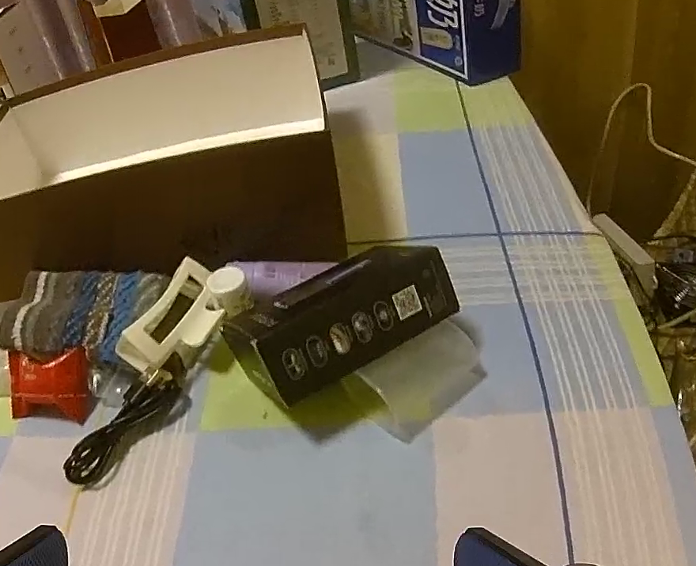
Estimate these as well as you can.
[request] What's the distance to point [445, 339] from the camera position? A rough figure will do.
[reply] 36 cm
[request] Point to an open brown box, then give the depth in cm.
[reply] [138, 213], 41 cm
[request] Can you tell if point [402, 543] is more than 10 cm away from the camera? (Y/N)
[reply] Y
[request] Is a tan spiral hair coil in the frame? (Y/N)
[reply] N
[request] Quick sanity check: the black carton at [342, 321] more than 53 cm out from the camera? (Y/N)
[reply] N
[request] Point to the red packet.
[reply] [49, 382]
